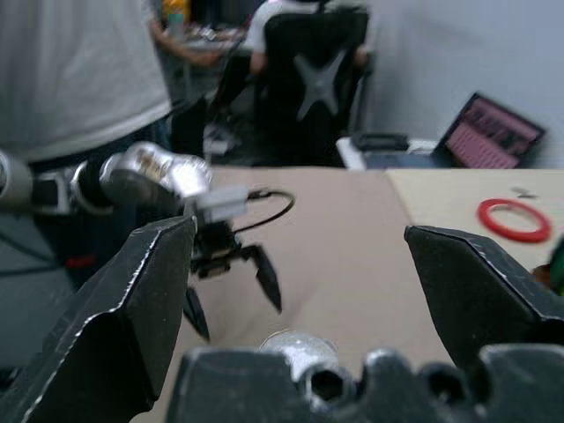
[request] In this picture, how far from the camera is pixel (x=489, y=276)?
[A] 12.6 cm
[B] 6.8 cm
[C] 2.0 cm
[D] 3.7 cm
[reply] B
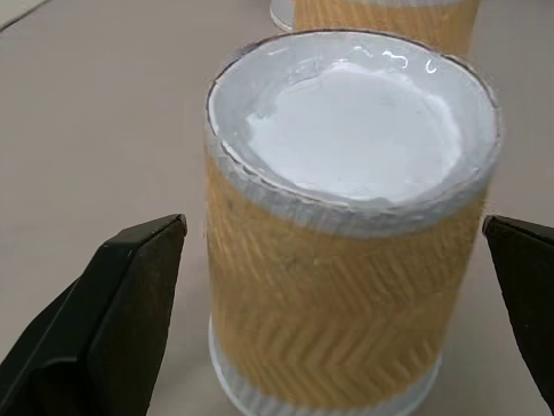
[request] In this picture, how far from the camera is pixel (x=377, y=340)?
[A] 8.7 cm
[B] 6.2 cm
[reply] A
